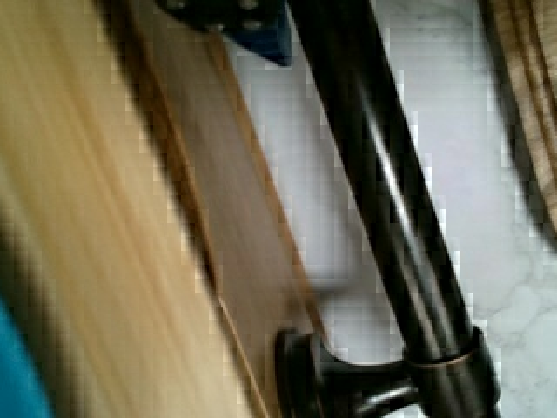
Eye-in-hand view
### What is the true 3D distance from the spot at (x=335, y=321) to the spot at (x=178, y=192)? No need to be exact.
15 cm

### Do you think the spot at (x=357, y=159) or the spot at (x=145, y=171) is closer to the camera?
the spot at (x=145, y=171)

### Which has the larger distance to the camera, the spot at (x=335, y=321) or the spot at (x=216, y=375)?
the spot at (x=335, y=321)

